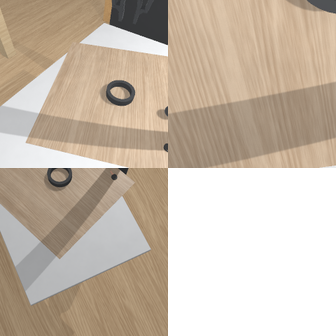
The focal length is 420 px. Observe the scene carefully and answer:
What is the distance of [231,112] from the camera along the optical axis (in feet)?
1.51

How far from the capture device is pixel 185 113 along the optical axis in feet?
1.53

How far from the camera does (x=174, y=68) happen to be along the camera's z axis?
0.44 m

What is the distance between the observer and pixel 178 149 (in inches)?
19.39
